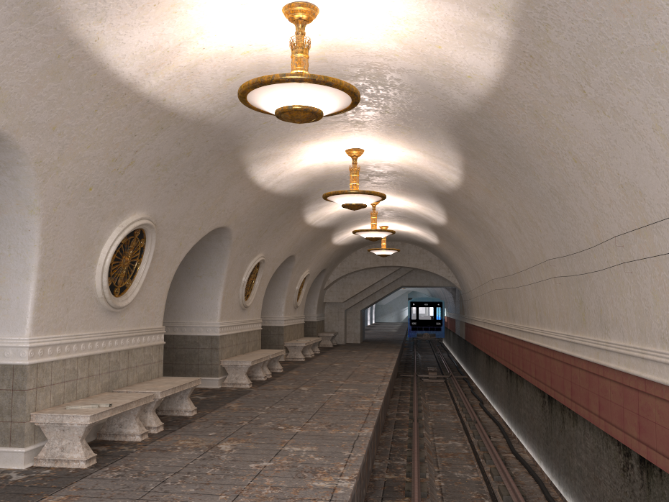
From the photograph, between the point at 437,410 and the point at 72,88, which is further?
the point at 437,410

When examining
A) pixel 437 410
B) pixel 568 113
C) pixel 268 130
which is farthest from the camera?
pixel 437 410

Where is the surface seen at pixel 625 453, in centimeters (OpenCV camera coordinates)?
(282, 196, 614)

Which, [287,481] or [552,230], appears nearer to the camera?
[287,481]

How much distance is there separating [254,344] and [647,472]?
1014cm

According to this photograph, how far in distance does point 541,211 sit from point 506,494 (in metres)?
3.83

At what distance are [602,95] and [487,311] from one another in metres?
12.9

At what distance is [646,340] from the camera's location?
208 inches

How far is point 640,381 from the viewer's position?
545 centimetres

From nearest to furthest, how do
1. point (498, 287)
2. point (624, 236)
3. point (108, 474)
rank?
1. point (624, 236)
2. point (108, 474)
3. point (498, 287)

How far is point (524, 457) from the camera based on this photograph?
1089 cm

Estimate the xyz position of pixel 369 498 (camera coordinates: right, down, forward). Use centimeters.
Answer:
(47, 332, 853)

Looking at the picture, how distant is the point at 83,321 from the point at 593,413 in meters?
5.69

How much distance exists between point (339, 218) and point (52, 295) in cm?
1061

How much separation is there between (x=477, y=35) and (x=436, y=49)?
0.67 m

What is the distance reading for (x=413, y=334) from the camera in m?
37.8

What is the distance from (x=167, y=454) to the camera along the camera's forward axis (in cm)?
658

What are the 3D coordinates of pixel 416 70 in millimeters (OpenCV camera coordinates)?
(804, -1772, 6300)

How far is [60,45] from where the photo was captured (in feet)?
15.4

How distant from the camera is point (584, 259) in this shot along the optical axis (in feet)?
22.1

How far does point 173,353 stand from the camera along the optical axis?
476 inches

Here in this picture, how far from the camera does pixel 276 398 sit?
1059 centimetres

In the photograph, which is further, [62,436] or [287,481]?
[62,436]
